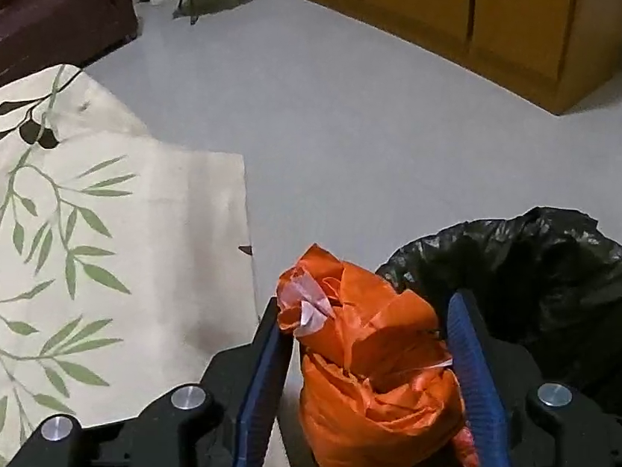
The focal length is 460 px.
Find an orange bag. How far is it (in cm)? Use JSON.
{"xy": [381, 403], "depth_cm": 9.5}
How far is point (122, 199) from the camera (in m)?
0.20
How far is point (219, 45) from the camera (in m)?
1.73
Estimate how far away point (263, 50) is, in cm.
165.7
